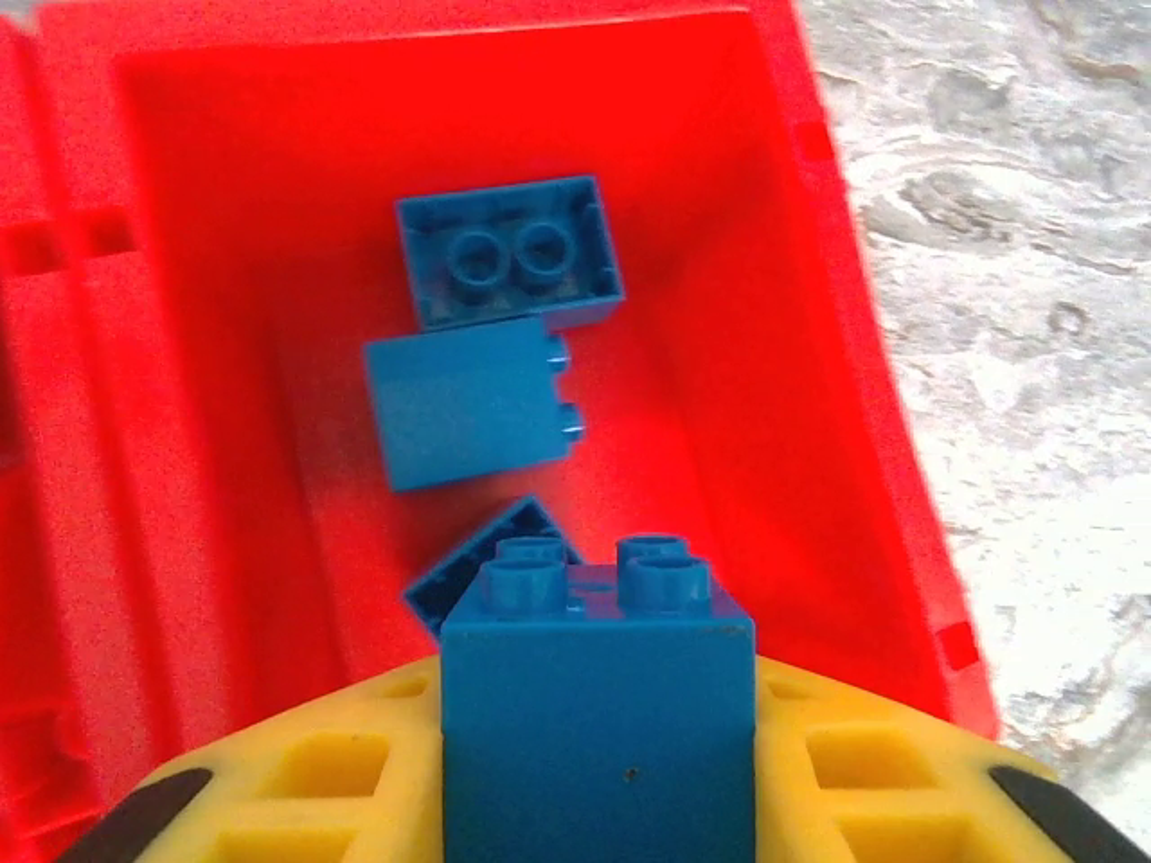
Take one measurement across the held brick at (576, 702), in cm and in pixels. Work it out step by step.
Real size ≈ 3.0 cm
Edges: (443, 702), (754, 702)
Size in the image = 754 − 443 = 311 px
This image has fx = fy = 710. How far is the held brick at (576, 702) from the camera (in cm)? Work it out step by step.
Distance from the camera = focal length × real size ÷ size in the image = 710 × 3.0 ÷ 311 = 6.8 cm
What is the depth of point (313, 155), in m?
0.129
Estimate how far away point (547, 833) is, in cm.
6.8
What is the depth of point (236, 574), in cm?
10.0
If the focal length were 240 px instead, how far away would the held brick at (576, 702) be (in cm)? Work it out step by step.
Distance from the camera = focal length × real size ÷ size in the image = 240 × 3.0 ÷ 311 = 2.3 cm
